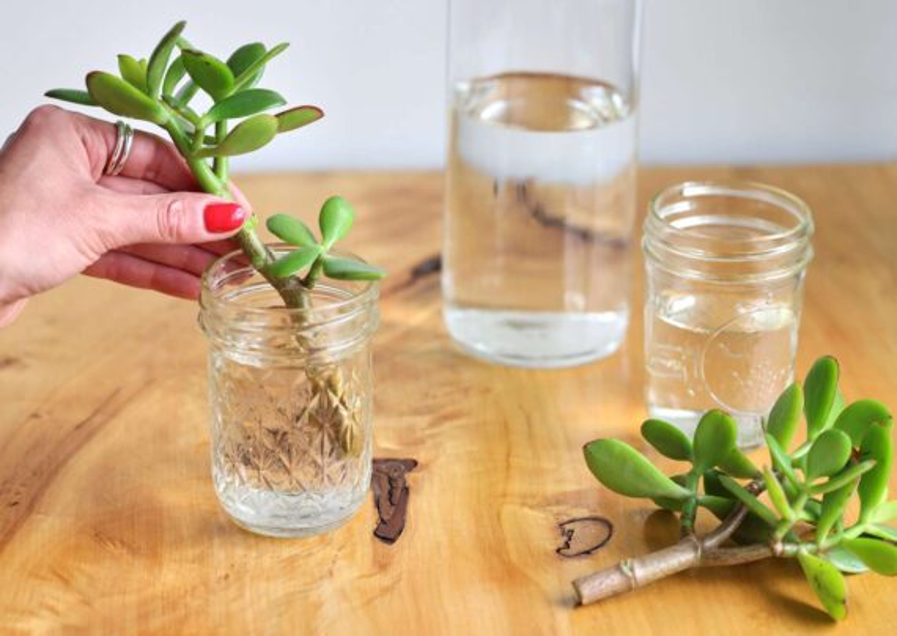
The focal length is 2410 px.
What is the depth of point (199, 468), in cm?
100.1
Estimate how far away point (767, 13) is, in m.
1.27
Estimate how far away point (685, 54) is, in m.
1.29
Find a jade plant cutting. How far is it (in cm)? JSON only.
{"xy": [210, 155], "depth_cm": 91.3}
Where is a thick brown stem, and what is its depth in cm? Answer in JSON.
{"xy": [671, 561], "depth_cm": 91.3}
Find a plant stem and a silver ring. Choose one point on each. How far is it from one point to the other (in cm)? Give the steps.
Plant stem: pixel (244, 235), depth ≈ 93.5 cm
Silver ring: pixel (120, 148), depth ≈ 98.0 cm
Difference across the image ≈ 6.6 cm
Depth difference = 98.0 - 93.5 = 4.5 cm
Distance = sqrt(difference across the image^2 + depth difference^2) = sqrt(6.6^2 + 4.5^2) = 8.0 cm
